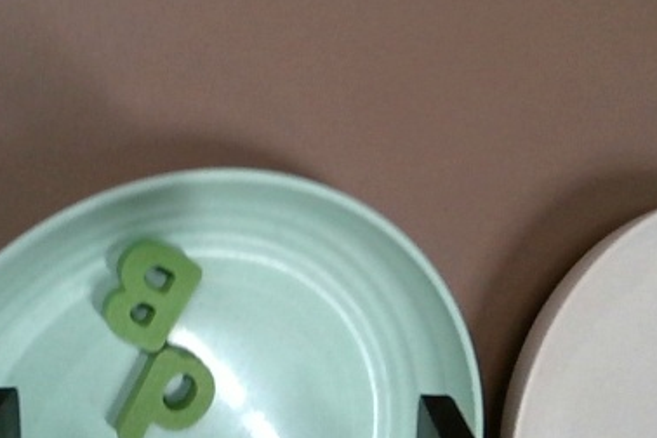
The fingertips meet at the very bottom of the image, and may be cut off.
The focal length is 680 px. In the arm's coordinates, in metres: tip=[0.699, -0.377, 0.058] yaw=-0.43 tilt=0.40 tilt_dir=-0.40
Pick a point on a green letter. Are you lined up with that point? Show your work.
Green letter: at (150, 405)
Where the gripper would land: (167, 359)
Gap right in the picture ≈ -0.007 m
Gap up in the picture ≈ -0.014 m
Picture right, in the arm's axes = (cos(yaw), sin(yaw)) = (cos(-0.43), sin(-0.43)) = (0.909, -0.417)
Picture up, in the arm's axes = (-sin(yaw), cos(yaw)) = (0.417, 0.909)
Move = gap right · picture right + gap up · picture up = -0.007 · (0.909, -0.417) + (-0.014) · (0.417, 0.909) = (-0.012, -0.010) m
Target = tip + move = (0.699, -0.377) + (-0.012, -0.010) = (0.687, -0.387) m
Distance to move = √((-0.012)² + (-0.010)²) = 0.016 m
Lined up (within 0.02 m)? 0.016 < 0.02, so yes
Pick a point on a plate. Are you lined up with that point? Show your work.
Plate: at (320, 324)
Where the gripper would land: (167, 359)
Gap right in the picture ≈ 0.056 m
Gap up in the picture ≈ 0.003 m
Picture right, in the arm's axes = (cos(yaw), sin(yaw)) = (cos(-0.43), sin(-0.43)) = (0.909, -0.417)
Picture up, in the arm's axes = (-sin(yaw), cos(yaw)) = (0.417, 0.909)
Move = gap right · picture right + gap up · picture up = 0.056 · (0.909, -0.417) + 0.003 · (0.417, 0.909) = (0.052, -0.021) m
Target = tip + move = (0.699, -0.377) + (0.052, -0.021) = (0.751, -0.398) m
Distance to move = √(0.052² + (-0.021)²) = 0.056 m
Lined up (within 0.02 m)? 0.056 ≥ 0.02, so no
